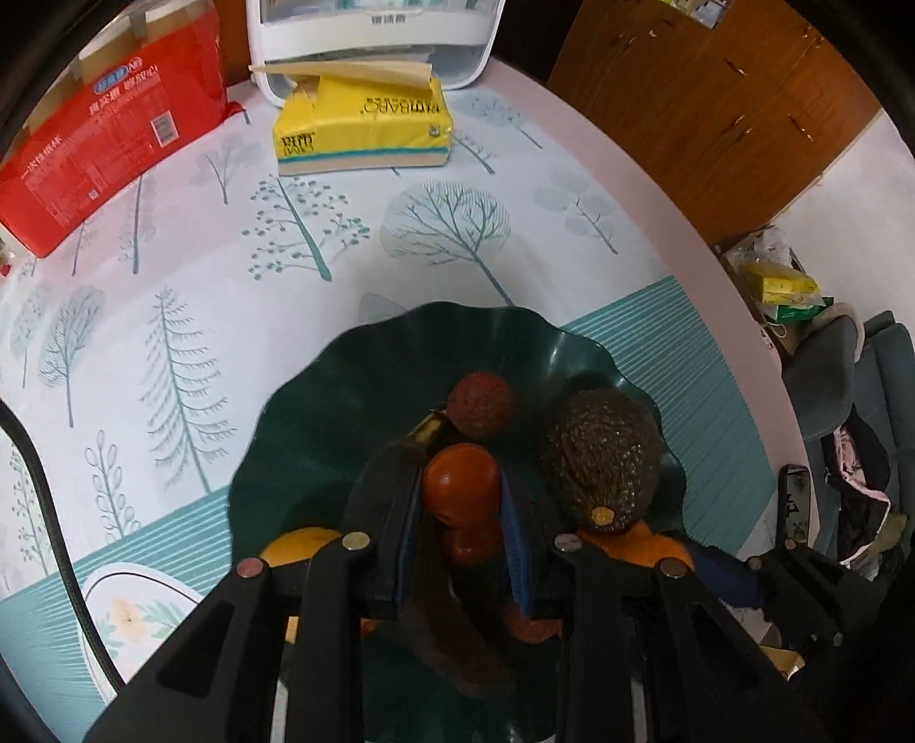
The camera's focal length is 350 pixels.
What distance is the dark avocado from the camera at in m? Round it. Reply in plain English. Roughly 0.13 meters.
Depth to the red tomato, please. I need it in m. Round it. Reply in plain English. I'd estimate 0.11 meters.
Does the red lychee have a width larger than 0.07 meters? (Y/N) N.
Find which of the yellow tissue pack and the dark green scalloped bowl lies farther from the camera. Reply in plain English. The yellow tissue pack is further away.
